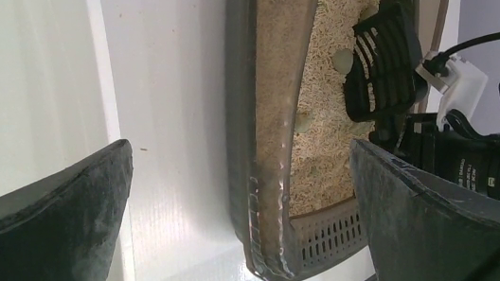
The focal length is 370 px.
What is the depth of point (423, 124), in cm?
32.1
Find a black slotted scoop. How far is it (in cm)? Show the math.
Position in the image: (382, 87)
Opposite edges: (373, 16), (389, 114)
Span in the image = sqrt((389 - 373)^2 + (114 - 16)^2) = 99 px
Physical span ≈ 11.4 cm
Depth = focal length * physical span / span in the image = 370 * 11.4 / 99 = 42.6 cm
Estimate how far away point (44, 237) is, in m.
0.084
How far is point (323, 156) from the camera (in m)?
0.454
